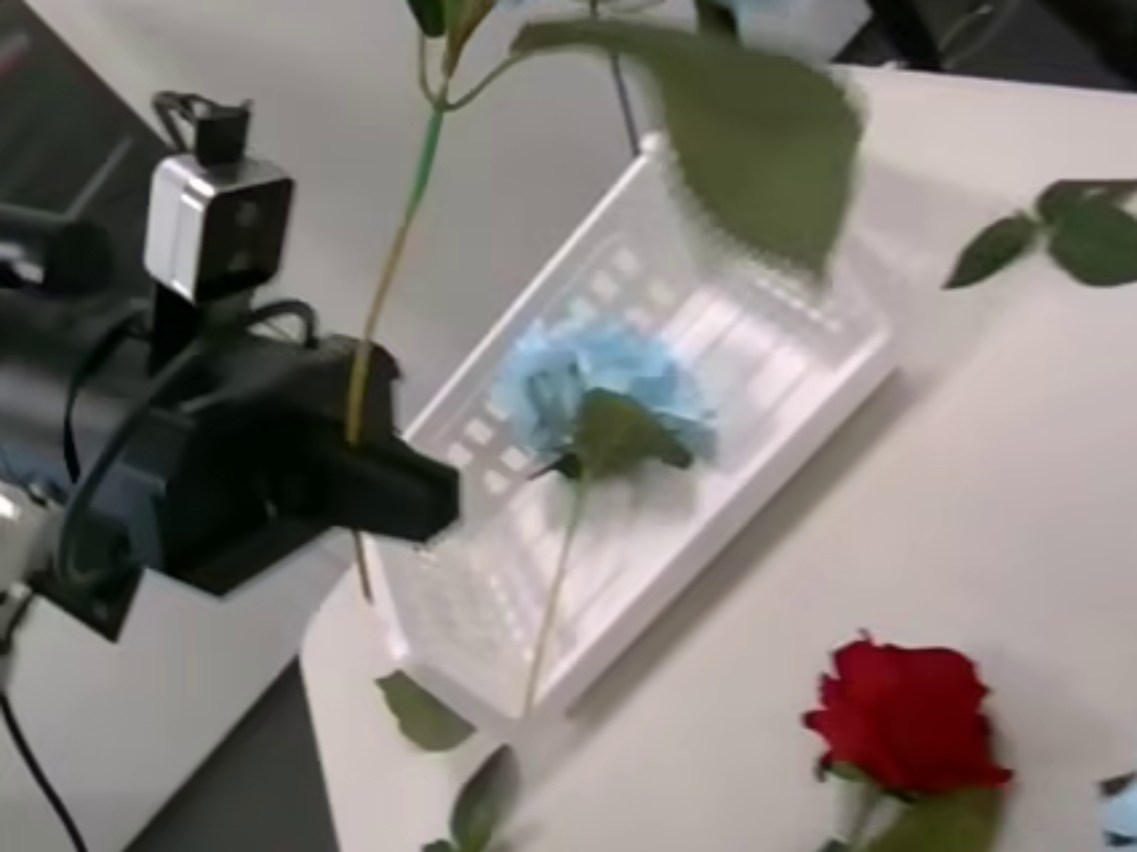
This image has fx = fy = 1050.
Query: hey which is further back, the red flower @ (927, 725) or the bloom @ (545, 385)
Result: The bloom
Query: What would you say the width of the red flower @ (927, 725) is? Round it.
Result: 7 centimetres
